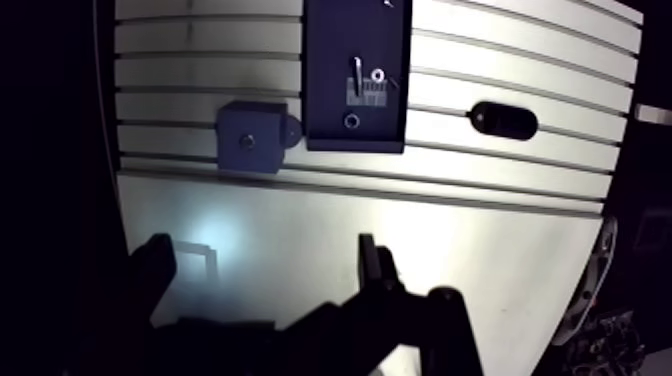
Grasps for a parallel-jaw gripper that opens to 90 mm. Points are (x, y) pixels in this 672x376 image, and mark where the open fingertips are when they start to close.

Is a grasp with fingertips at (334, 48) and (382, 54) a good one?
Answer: No

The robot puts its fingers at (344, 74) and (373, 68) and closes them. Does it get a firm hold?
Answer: Yes

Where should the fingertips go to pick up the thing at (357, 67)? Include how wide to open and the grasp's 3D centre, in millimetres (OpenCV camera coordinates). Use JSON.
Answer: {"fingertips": [[356, 50], [360, 102]], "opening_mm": 68, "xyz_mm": [34, -154, 468]}

